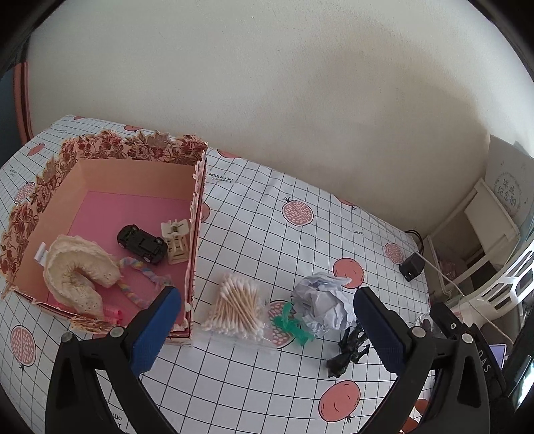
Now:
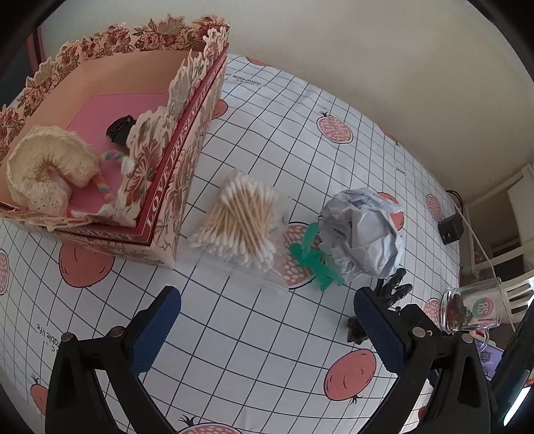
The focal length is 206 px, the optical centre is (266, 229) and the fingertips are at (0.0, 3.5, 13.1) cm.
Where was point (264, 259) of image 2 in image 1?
[257, 332]
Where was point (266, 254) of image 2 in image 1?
[258, 329]
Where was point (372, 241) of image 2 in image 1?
[327, 310]
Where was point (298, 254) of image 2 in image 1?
[280, 324]
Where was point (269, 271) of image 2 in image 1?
[261, 339]
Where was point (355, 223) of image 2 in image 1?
[314, 301]
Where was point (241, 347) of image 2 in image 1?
[250, 393]
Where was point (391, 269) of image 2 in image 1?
[347, 324]
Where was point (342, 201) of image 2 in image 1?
[305, 286]
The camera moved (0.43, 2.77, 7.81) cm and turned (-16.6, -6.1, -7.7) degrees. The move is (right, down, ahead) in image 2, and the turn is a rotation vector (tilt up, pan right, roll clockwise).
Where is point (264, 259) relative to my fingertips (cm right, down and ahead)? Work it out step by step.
Match in image 1: (257, 332)
Lens distortion: small
Without the rotation = (257, 332) rotated by (16.6, 6.1, 7.7) degrees = (270, 265)
Shift in x = 270 - 264 = 6 px, too small to triangulate
Depth by eye ≈ 15.7 cm
Right of the camera = (x - centre x) * depth / focal length = (264 - 266) * 15.7 / 206 = -0.2 cm
Down from the camera = (y - centre y) * depth / focal length = (259 - 229) * 15.7 / 206 = 2.3 cm
From the fingertips = (right, down, depth) - fingertips = (-0.2, 2.3, 15.7) - (0.0, 3.5, 13.1) = (-0.2, -1.2, 2.6) cm
Would closing now pinch that exact spot? no
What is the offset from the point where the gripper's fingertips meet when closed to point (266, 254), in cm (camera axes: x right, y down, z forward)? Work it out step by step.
Match in image 1: (258, 329)
Lens distortion: small
Without the rotation = (258, 329) rotated by (16.6, 6.1, 7.7) degrees = (271, 262)
Shift in y = 262 - 254 = 8 px, too small to triangulate
Depth by eye ≈ 15.6 cm
Right of the camera = (x - centre x) * depth / focal length = (266 - 266) * 15.6 / 206 = 0.0 cm
Down from the camera = (y - centre y) * depth / focal length = (254 - 229) * 15.6 / 206 = 1.9 cm
From the fingertips = (right, down, depth) - fingertips = (0.0, 1.9, 15.6) - (0.0, 3.5, 13.1) = (0.0, -1.6, 2.5) cm
Would closing now pinch that exact spot? no
